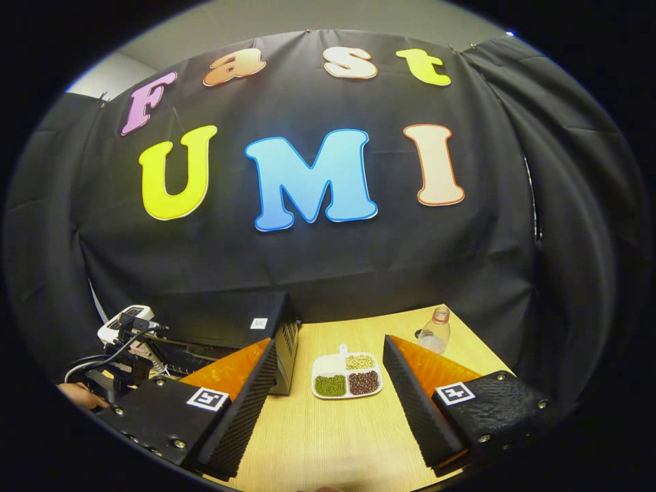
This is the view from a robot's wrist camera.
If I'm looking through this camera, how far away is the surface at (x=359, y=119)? About 483mm.
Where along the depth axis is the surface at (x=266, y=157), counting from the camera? About 497mm.
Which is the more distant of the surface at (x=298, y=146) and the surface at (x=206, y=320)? The surface at (x=298, y=146).
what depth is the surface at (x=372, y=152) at About 503mm.
